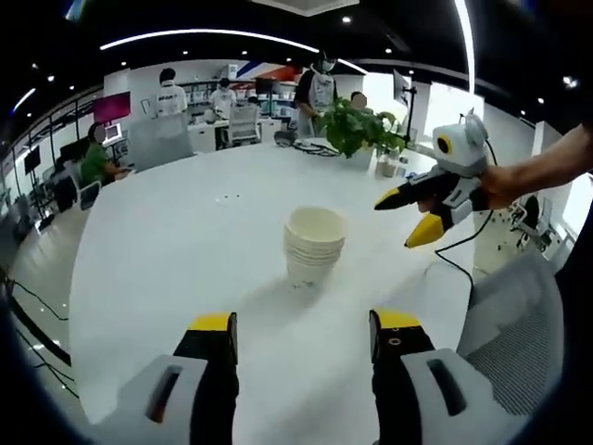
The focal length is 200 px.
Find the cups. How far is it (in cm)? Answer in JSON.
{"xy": [314, 245], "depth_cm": 20.5}
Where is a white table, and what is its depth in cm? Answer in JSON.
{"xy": [167, 250], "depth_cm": 32.1}
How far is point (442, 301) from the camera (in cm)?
26.4
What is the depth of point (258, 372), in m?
0.175
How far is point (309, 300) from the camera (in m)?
0.271
